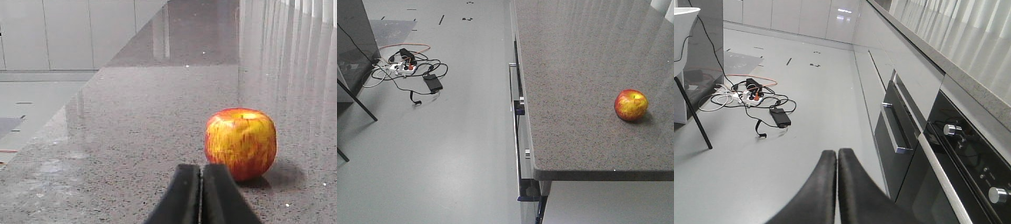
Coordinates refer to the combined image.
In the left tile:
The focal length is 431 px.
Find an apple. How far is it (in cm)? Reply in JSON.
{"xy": [240, 144], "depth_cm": 39.7}
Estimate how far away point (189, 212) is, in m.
0.094
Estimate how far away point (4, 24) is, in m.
3.984
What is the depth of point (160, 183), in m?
0.420
